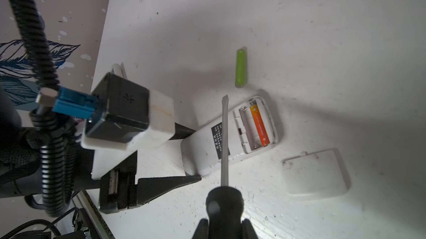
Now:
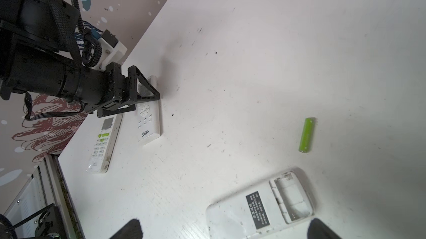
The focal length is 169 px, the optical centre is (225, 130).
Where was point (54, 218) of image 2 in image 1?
[83, 218]
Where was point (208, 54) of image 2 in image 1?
[154, 19]
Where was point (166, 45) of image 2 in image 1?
[121, 31]
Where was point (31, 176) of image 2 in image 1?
hidden
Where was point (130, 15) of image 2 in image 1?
[86, 19]
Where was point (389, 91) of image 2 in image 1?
out of view
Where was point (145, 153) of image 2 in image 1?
hidden
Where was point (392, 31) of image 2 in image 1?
out of view
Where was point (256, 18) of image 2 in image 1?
out of view
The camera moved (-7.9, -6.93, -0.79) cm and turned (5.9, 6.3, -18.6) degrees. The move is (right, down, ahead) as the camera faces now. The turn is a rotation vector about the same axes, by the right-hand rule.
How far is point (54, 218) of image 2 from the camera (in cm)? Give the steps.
Same point in image 1: (83, 218)
Lens distortion: small, but non-square pixels can throw off triangulation
Estimated depth ≈ 38.5 cm
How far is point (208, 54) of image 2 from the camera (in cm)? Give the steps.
Same point in image 1: (154, 19)
Lens distortion: small, but non-square pixels can throw off triangulation
Estimated depth ≈ 36.8 cm
